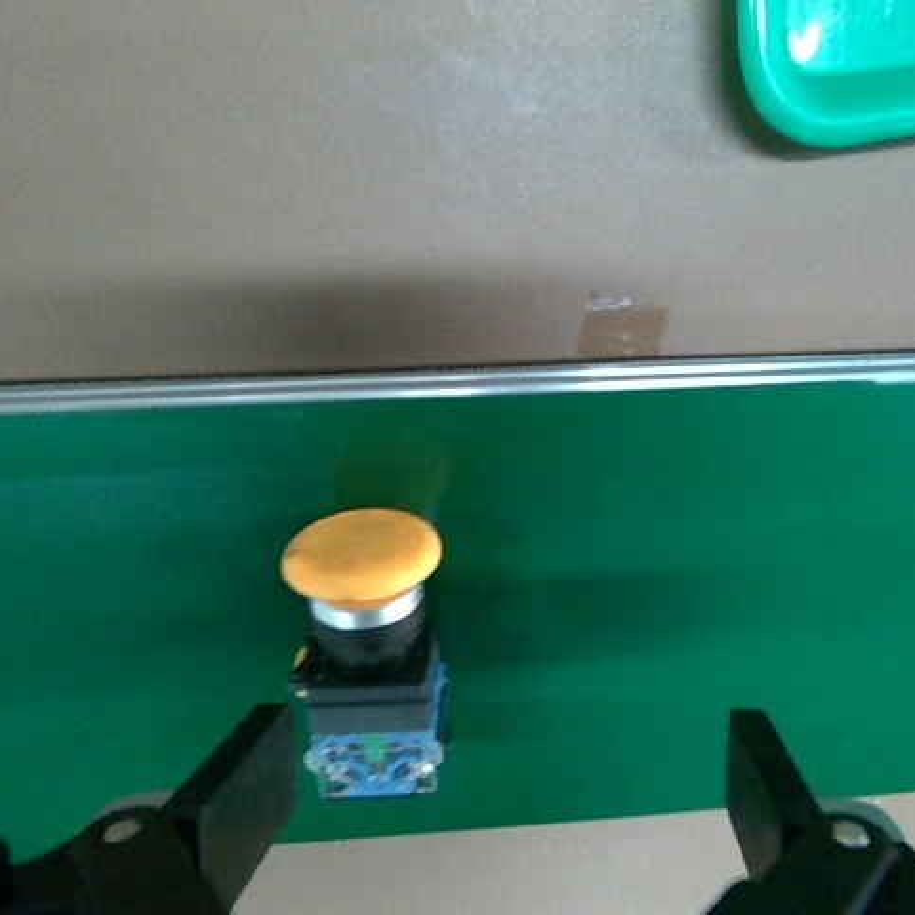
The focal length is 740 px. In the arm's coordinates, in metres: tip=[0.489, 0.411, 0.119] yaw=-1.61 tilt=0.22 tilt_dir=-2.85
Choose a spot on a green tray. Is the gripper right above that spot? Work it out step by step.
Green tray: pixel (839, 71)
Where the gripper would land: (514, 602)
Offset right in the image: about 0.109 m
Offset up in the image: about 0.152 m
Image right, in the arm's axes = (cos(yaw), sin(yaw)) = (cos(-1.61), sin(-1.61)) = (-0.039, -0.999)
Image up, in the arm's axes = (-sin(yaw), cos(yaw)) = (0.999, -0.039)
Move = offset right * image right + offset up * image up = 0.109 * (-0.039, -0.999) + 0.152 * (0.999, -0.039) = (0.148, -0.115) m
New position = tip + move = (0.489, 0.411) + (0.148, -0.115) = (0.637, 0.296) m
Distance to move = sqrt(0.148^2 + (-0.115)^2) = 0.187 m
Lined up (within 0.02 m)? 0.187 >= 0.02, so no
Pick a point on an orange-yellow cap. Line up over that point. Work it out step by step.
Orange-yellow cap: pixel (361, 557)
Where the gripper would land: (514, 602)
Offset right in the image: about -0.039 m
Offset up in the image: about 0.025 m
Image right, in the arm's axes = (cos(yaw), sin(yaw)) = (cos(-1.61), sin(-1.61)) = (-0.039, -0.999)
Image up, in the arm's axes = (-sin(yaw), cos(yaw)) = (0.999, -0.039)
Move = offset right * image right + offset up * image up = -0.039 * (-0.039, -0.999) + 0.025 * (0.999, -0.039) = (0.026, 0.038) m
New position = tip + move = (0.489, 0.411) + (0.026, 0.038) = (0.515, 0.449) m
Distance to move = sqrt(0.026^2 + 0.038^2) = 0.046 m
Lined up to begin with (within 0.02 m)? 0.046 >= 0.02, so no
